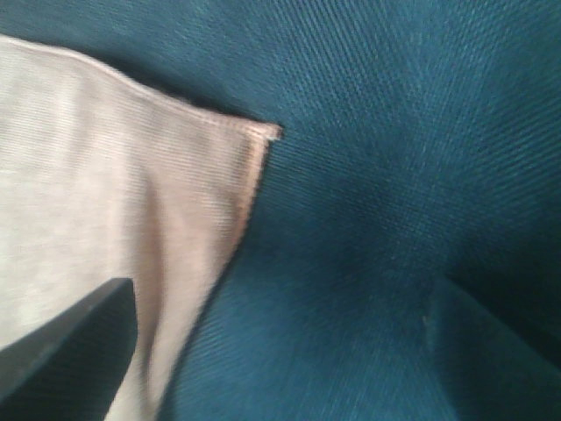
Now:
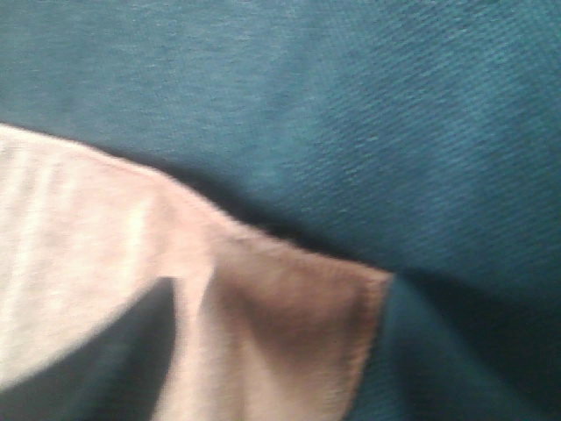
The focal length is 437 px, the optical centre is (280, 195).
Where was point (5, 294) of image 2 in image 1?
out of view
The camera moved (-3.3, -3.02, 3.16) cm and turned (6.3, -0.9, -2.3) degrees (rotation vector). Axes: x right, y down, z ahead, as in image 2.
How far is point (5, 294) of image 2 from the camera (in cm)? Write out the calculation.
Same point in image 1: out of view, so can't triangulate
Depth by eye ≈ 17.1 cm
